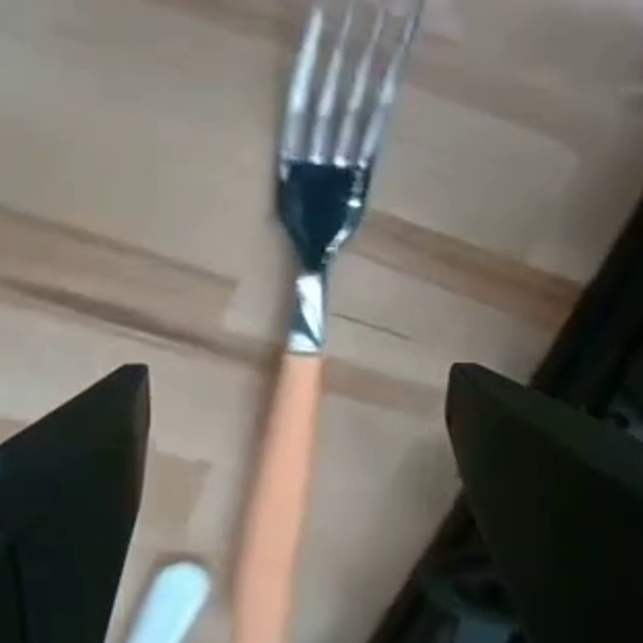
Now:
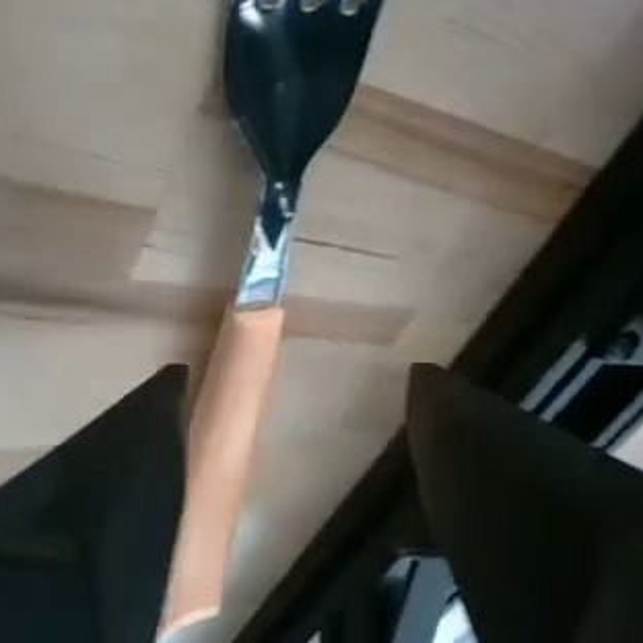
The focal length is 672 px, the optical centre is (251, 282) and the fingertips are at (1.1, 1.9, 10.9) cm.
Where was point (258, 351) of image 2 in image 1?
[305, 388]
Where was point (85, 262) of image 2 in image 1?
[190, 310]
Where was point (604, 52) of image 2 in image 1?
[561, 197]
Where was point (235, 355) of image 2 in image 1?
[289, 389]
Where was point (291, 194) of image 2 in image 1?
[320, 275]
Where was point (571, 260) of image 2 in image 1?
[568, 352]
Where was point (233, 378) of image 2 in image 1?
[288, 407]
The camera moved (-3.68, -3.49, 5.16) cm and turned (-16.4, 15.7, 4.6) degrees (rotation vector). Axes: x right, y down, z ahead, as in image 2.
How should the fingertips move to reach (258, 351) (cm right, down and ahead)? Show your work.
Same point in image 1: (305, 388)
Lens distortion: small
Without the rotation = (305, 388) rotated by (16.4, -15.7, -4.6) degrees = (119, 196)
Disparity in y = 196 - 351 = -155 px
Pixels from centre = 196 - 282 = -86 px
Depth = (focal length * move down - pixels from centre * move ahead) / disparity = (672 * (-3.49) - (-86) * 5.16) / (-155) = (-2345.28 - (-443.76)) / (-155) = -1901.52 / (-155) = 12.3 cm
Right of the camera = (x - centre x) * depth / focal length = (258 - 251) * 12.3 / 672 = 0.1 cm
Down from the camera = (y - centre y) * depth / focal length = (351 - 282) * 12.3 / 672 = 1.3 cm
Offset = (right, down, depth) - fingertips = (0.1, 1.3, 12.3) - (1.1, 1.9, 10.9) = (-1.0, -0.6, 1.4) cm
If I closed now, would that point be between the fingertips? no
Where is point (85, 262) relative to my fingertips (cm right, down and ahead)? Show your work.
Same point in image 1: (190, 310)
Lens distortion: small
Without the rotation = (190, 310) rotated by (16.4, -15.7, -4.6) degrees = (-17, 122)
Disparity in y = 122 - 262 = -140 px
Pixels from centre = 122 - 282 = -160 px
Depth = (focal length * move down - pixels from centre * move ahead) / disparity = (672 * (-3.49) - (-160) * 5.16) / (-140) = (-2345.28 - (-825.6)) / (-140) = -1519.68 / (-140) = 10.9 cm
Right of the camera = (x - centre x) * depth / focal length = (85 - 251) * 10.9 / 672 = -2.7 cm
Down from the camera = (y - centre y) * depth / focal length = (262 - 282) * 10.9 / 672 = -0.3 cm
Offset = (right, down, depth) - fingertips = (-2.7, -0.3, 10.9) - (1.1, 1.9, 10.9) = (-3.8, -2.2, 0.0) cm
If I closed now, would that point be between the fingertips? no
